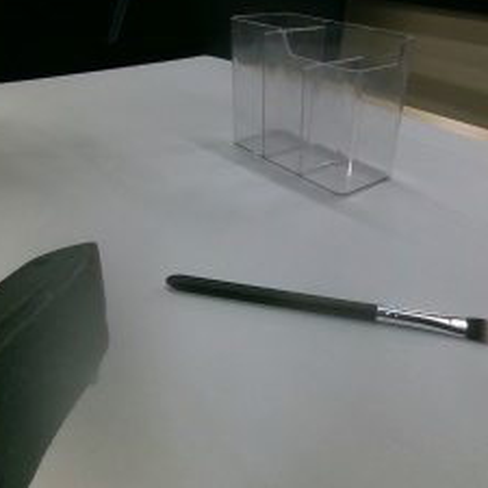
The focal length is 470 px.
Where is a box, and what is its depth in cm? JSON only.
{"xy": [319, 70], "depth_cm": 29.8}
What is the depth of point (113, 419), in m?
0.167
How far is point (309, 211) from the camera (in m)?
0.303
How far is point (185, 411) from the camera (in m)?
0.171
